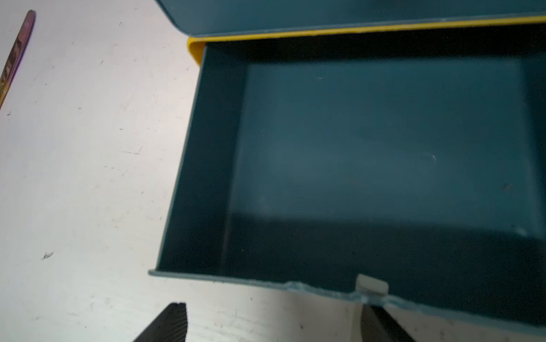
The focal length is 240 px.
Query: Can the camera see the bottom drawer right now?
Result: yes
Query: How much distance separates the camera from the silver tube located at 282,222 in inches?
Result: This photo doesn't show any silver tube.
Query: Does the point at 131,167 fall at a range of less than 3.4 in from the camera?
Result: no
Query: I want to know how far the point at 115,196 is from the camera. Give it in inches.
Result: It's 7.7 in away.
